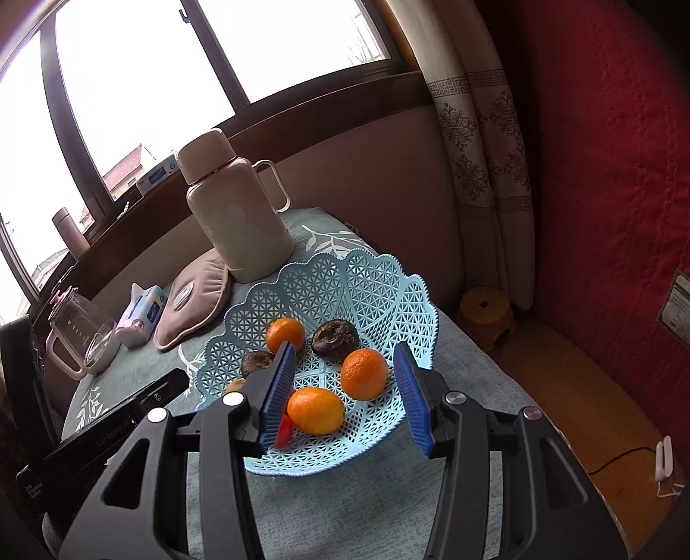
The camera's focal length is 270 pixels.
### What's the distance to the spot at (184, 92) from the camera position? Answer in centimetres.
51.3

### Determine whether the spot at (232, 212) or the spot at (338, 269) is closer to the camera.
spot at (338, 269)

### Is the spot at (543, 169) nearer to the point the photo was taken from than the spot at (196, 147)? (Y/N)
N

### How distant is the spot at (196, 147) from the spot at (357, 80)? Answer in centimetres.
60.4

### Tell me the distance between the camera and the spot at (429, 157). Answer in centimetres.
73.6

